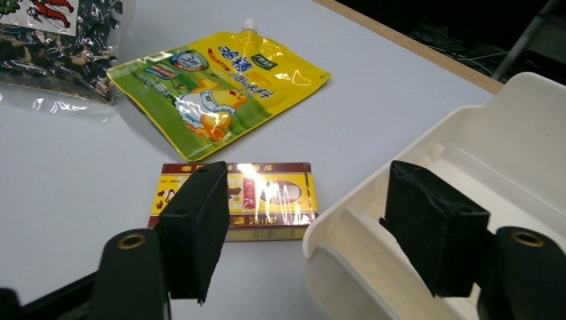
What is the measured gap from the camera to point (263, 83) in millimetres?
329

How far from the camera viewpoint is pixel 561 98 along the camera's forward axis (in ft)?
0.708

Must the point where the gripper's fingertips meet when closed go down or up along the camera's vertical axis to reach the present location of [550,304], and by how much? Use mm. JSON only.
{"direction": "down", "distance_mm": 17}

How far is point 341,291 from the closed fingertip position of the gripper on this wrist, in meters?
0.065

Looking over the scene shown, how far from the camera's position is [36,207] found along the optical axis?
22.6cm

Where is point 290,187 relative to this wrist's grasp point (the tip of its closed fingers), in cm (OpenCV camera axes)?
(-0.3, 1.5, 11.3)

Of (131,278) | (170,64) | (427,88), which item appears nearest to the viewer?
(131,278)

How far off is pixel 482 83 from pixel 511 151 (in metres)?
0.192

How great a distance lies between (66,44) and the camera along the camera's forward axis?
0.307 m

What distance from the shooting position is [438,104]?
13.42 inches

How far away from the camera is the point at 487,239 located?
0.223 feet

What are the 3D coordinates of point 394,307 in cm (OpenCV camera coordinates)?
(7.0, 9.3, 18.1)

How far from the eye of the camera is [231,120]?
11.00 inches

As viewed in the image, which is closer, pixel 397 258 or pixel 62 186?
pixel 397 258

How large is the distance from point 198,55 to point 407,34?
188.5 centimetres

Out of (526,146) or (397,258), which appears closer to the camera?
(397,258)

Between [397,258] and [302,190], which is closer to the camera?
[397,258]

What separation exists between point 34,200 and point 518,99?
1.306 feet

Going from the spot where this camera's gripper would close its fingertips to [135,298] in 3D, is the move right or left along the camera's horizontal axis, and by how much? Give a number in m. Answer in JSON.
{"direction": "left", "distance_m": 0.034}

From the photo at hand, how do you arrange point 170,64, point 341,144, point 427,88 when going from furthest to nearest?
point 427,88 → point 170,64 → point 341,144

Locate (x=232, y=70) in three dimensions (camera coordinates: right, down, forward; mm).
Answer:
(-57, -104, 336)

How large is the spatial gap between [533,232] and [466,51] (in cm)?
211.2

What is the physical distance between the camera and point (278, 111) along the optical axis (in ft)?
0.998

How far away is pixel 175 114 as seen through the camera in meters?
0.271

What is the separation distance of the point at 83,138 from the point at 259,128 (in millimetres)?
168

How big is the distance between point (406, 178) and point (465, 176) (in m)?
0.227

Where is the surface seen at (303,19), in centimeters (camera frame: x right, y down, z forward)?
(3.4, -22.4, 46.0)
